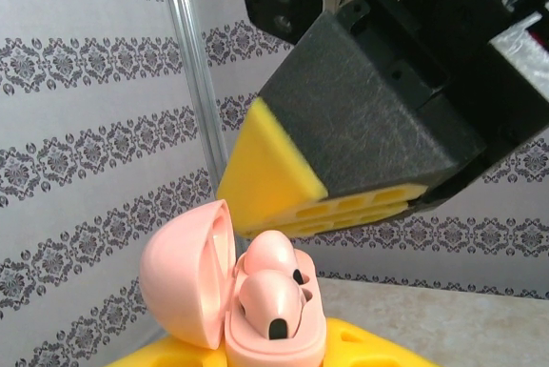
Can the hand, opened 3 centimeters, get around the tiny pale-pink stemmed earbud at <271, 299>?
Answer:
yep
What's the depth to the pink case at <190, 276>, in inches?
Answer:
2.6
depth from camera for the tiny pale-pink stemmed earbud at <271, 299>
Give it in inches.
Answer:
2.7
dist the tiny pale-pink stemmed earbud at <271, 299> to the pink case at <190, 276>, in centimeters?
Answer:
1.6
